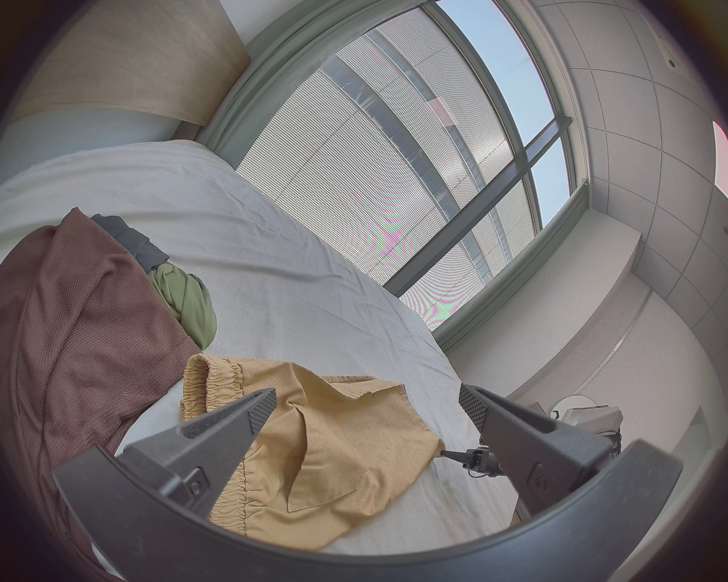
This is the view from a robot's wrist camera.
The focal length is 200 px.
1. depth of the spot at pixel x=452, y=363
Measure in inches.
77.6in
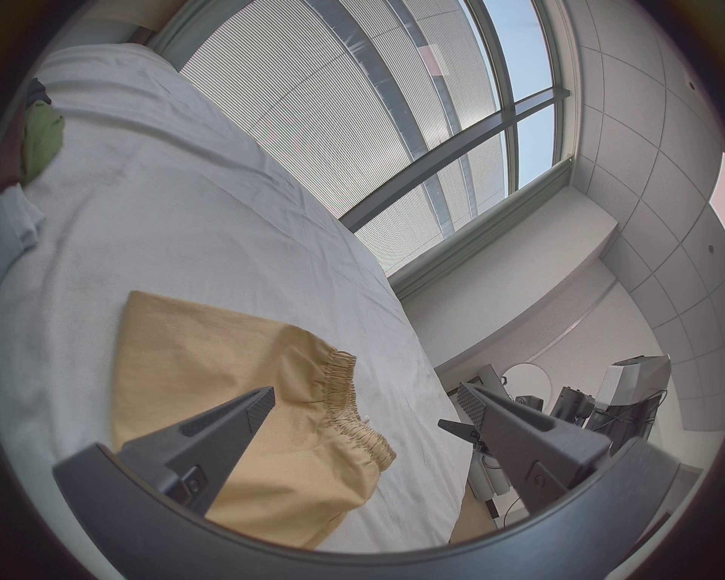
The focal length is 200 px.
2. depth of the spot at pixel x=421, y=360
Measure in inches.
34.0in
